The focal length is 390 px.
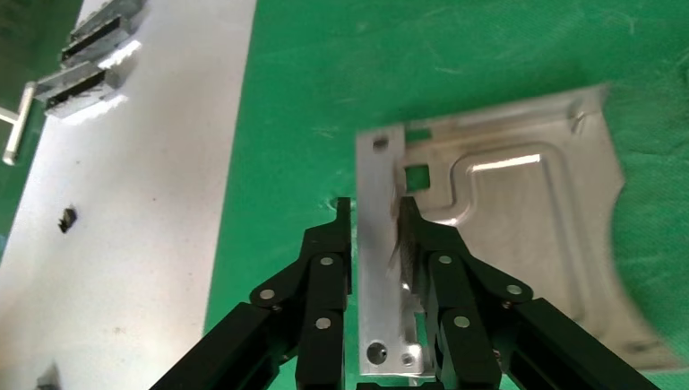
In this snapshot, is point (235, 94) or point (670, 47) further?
point (235, 94)

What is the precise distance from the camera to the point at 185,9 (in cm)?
54.2

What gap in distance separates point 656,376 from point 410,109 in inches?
6.31

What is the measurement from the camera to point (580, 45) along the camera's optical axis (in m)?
0.19

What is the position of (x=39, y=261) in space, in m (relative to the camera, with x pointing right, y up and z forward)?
(-0.396, -0.086, 0.506)

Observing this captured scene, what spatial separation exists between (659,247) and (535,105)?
8.2 centimetres

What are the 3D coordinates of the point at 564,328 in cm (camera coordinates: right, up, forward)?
(5.3, -3.2, 9.1)

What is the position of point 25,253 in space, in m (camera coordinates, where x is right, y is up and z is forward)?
(-0.429, -0.078, 0.524)

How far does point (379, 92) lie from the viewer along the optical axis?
229 mm

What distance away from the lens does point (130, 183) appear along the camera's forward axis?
474 mm

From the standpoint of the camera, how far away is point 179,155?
17.83 inches

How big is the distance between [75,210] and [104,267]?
0.363ft

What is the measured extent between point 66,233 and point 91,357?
173mm

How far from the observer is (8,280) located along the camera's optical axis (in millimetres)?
523

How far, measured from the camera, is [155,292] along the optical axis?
15.88 inches

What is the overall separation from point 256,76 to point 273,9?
0.06 metres

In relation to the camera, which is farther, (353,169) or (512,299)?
(353,169)

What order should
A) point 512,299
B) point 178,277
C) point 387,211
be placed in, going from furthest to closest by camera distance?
point 178,277 → point 387,211 → point 512,299

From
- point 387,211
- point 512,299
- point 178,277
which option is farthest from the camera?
point 178,277

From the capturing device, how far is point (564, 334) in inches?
3.53

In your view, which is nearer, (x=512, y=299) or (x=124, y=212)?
(x=512, y=299)

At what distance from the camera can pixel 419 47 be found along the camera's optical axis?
8.98 inches
